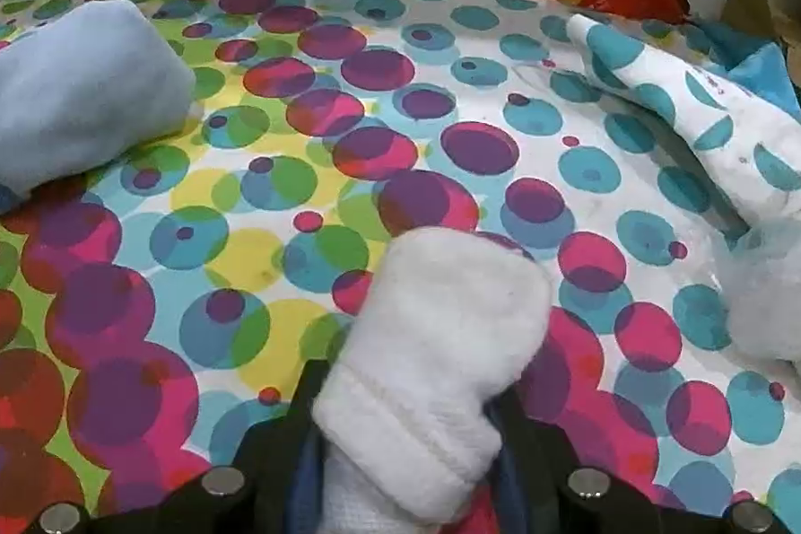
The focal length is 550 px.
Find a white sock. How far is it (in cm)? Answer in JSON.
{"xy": [439, 354], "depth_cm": 9.1}
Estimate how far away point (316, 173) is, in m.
0.178
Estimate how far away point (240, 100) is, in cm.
20.0
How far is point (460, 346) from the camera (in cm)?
9.2
